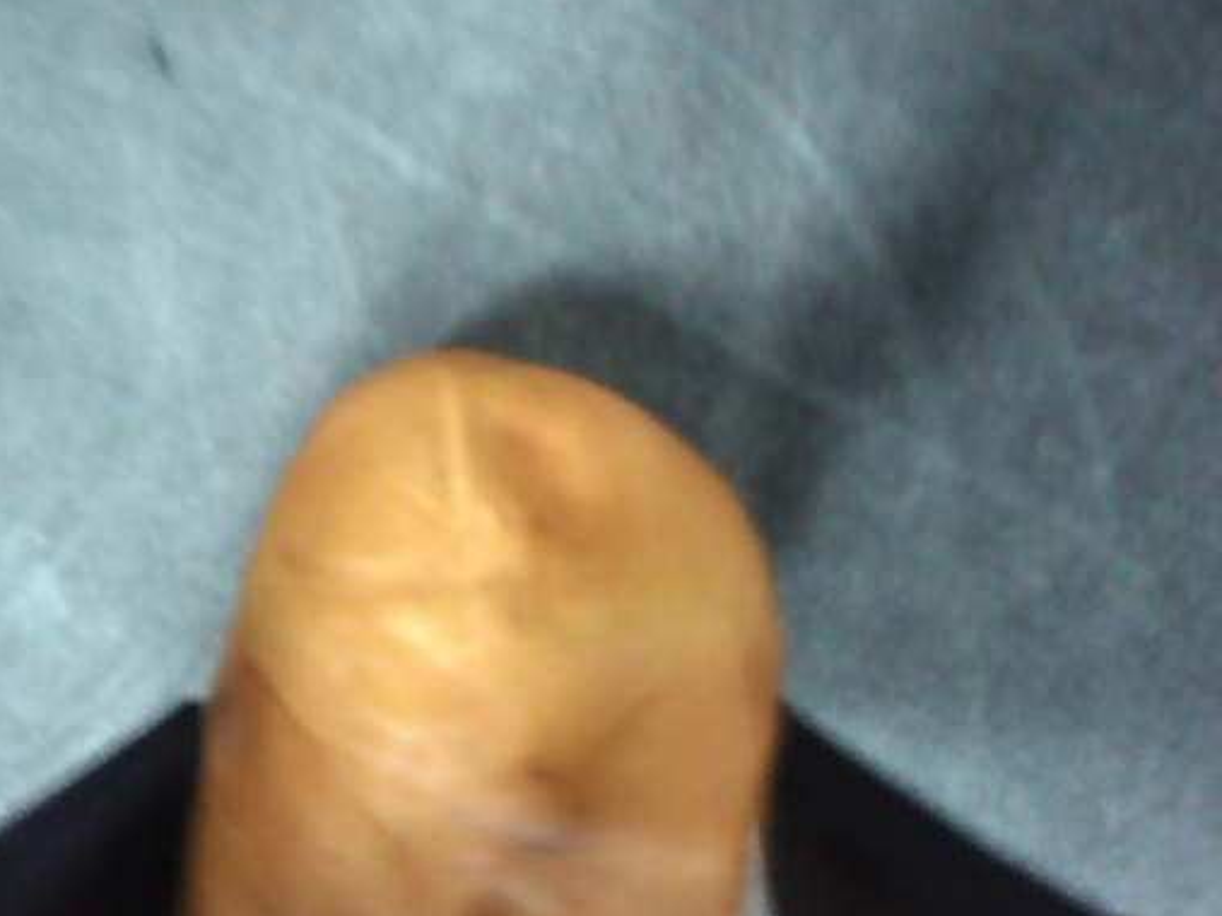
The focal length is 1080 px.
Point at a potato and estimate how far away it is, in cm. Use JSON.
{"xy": [490, 734], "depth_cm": 8.2}
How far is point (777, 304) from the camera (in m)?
0.122
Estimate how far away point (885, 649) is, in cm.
12.8
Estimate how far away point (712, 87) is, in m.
0.119
